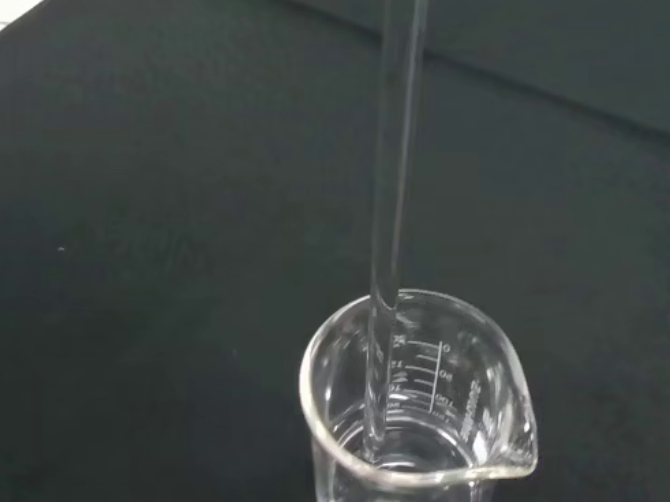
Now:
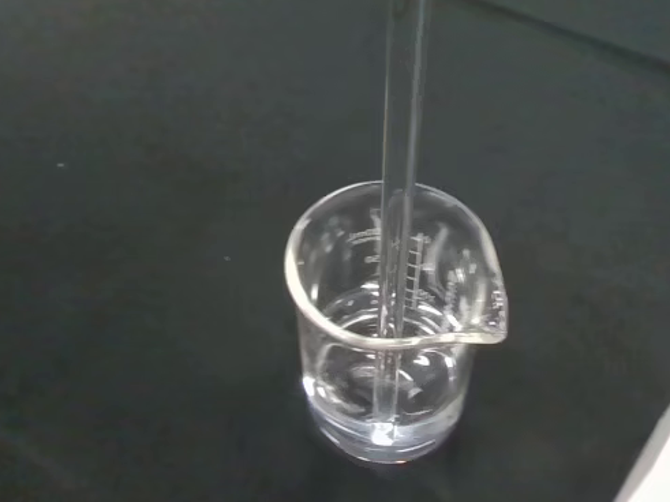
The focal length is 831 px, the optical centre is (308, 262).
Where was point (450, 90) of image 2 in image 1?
[462, 168]
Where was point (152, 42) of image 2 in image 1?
[155, 117]
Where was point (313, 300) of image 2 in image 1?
[327, 411]
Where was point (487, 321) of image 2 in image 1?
[515, 448]
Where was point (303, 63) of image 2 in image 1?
[310, 139]
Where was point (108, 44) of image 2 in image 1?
[111, 119]
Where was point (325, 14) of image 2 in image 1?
[332, 87]
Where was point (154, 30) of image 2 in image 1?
[158, 104]
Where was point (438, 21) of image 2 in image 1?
[448, 95]
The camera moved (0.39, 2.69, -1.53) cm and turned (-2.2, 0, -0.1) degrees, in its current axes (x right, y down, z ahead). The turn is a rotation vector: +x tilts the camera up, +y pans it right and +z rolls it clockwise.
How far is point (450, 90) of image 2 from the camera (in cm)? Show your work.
Match in image 1: (462, 168)
Lens distortion: small
Without the rotation = (462, 168) rotated by (2.2, 0, 0.1) degrees = (463, 136)
Disparity in y = 136 - 90 = 46 px
Pixels from centre = 136 - 262 = -126 px
Depth = (focal length × move down - pixels from centre × move ahead) / disparity = (831 × 2.69 - (-126) × (-1.53)) / 46 = (2235.39 - 192.78) / 46 = 2042.61 / 46 = 44.4 cm
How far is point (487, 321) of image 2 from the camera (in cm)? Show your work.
Match in image 1: (515, 448)
Lens distortion: small
Without the rotation = (515, 448) rotated by (2.2, 0, 0.1) degrees = (513, 415)
Disparity in y = 415 - 321 = 94 px
Pixels from centre = 415 - 262 = 153 px
Depth = (focal length × move down - pixels from centre × move ahead) / disparity = (831 × 2.69 - 153 × (-1.53)) / 94 = (2235.39 - (-234.09)) / 94 = 2469.48 / 94 = 26.3 cm
